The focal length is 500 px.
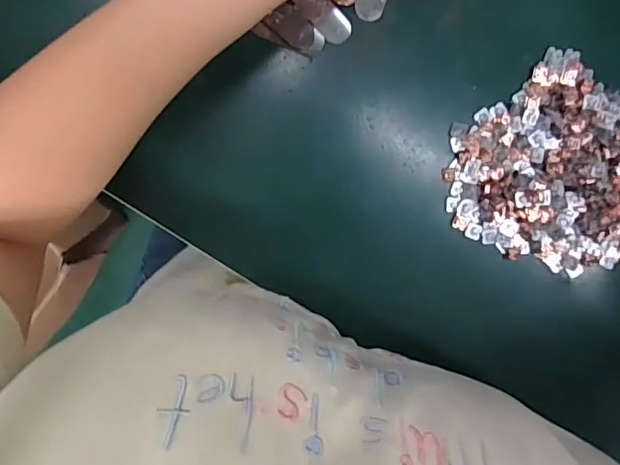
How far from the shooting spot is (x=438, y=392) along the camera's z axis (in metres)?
0.270

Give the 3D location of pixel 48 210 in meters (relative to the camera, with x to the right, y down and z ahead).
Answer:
(-0.142, -0.013, 0.267)

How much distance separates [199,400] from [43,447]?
2.23 inches

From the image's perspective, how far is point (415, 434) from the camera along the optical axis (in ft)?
0.784

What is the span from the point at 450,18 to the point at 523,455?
250 millimetres

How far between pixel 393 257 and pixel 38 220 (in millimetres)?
223

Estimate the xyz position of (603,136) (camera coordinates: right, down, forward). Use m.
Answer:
(0.188, -0.062, 0.323)

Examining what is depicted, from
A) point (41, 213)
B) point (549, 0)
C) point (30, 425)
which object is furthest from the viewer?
point (549, 0)

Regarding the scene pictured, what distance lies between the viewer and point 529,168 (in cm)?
33.2

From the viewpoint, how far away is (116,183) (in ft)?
1.048

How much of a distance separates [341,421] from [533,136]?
220 millimetres

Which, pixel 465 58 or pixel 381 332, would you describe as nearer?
pixel 465 58

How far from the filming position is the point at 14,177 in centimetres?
23.8

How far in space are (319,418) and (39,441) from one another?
0.109m

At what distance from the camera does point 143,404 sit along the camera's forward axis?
8.05 inches

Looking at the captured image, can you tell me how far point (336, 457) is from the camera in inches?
8.55

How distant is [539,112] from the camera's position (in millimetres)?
325

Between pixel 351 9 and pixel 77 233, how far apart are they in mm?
622

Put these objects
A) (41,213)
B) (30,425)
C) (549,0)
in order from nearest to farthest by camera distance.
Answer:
(30,425), (41,213), (549,0)

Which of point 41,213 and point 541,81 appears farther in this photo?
point 541,81

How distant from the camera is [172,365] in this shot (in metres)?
0.221

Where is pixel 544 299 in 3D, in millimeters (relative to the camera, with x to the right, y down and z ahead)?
(159, 44, 353)

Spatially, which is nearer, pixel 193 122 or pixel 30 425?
pixel 30 425
